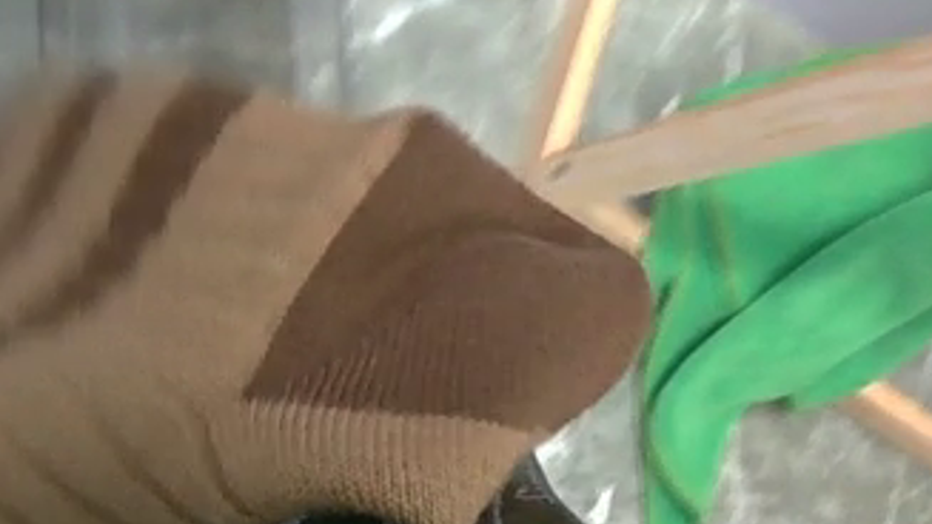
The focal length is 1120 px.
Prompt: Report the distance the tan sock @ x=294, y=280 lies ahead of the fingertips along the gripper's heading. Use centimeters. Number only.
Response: 1.0

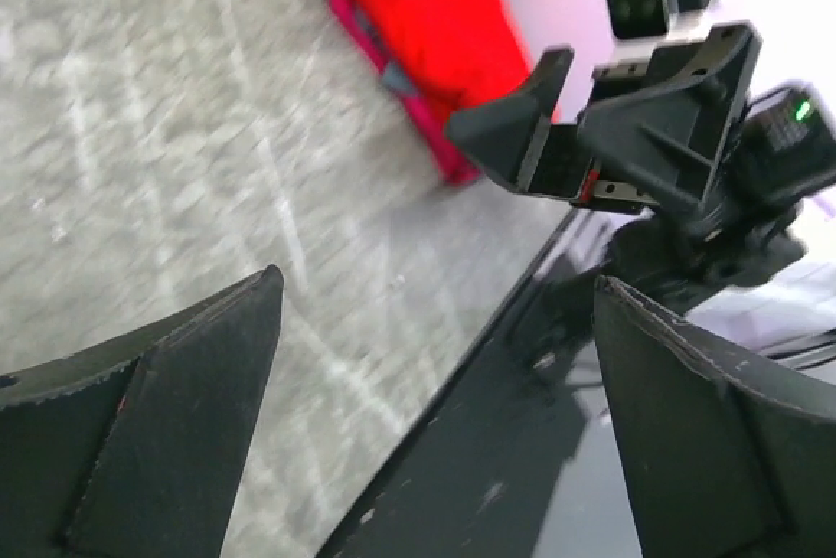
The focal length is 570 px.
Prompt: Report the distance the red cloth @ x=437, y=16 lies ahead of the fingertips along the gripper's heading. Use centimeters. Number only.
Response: 39.4

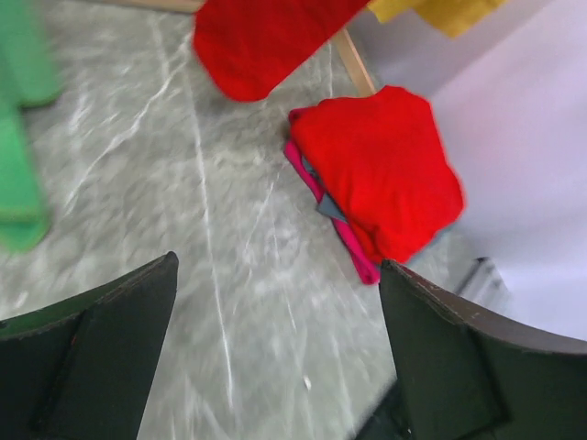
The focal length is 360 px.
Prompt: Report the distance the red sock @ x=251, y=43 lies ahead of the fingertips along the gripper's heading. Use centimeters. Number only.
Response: 18.7

